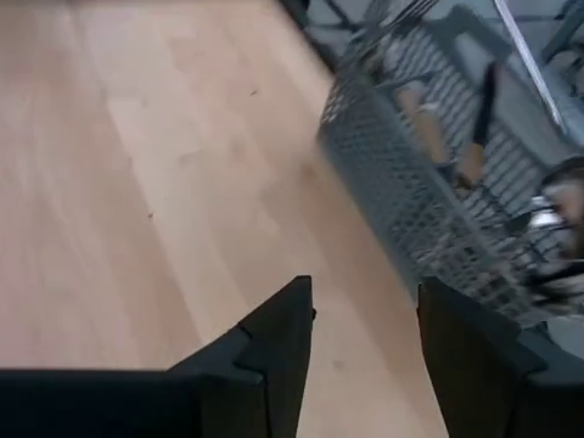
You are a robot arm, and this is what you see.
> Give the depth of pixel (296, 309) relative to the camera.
82 millimetres
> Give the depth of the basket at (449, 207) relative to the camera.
316 millimetres
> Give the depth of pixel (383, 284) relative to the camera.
405 millimetres
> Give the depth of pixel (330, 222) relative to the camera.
434 millimetres
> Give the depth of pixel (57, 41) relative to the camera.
500 millimetres
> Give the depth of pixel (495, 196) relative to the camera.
366 millimetres
